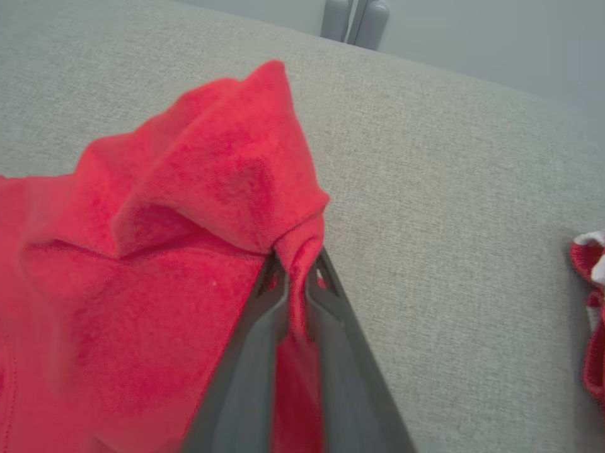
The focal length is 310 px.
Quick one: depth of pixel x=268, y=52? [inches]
Its depth is about 10.7 in.
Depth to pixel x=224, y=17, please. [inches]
11.7 in, roughly.
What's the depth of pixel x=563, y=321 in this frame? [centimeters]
Close to 21.0 cm.
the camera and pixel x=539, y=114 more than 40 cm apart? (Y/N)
N
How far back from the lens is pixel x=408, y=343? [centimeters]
The camera is 18.9 cm from pixel x=408, y=343.
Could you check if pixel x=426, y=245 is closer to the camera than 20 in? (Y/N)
Y
